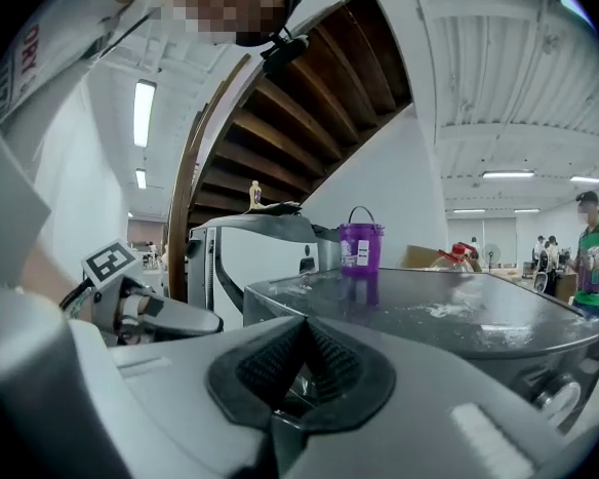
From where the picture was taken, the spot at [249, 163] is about 125.1 centimeters away.
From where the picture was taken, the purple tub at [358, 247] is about 49.4 centimeters away.
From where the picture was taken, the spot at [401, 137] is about 129.0 centimeters away.
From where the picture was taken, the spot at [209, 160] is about 104.0 centimeters away.
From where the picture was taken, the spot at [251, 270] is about 56.4 centimeters away.
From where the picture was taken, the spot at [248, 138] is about 110.9 centimeters away.
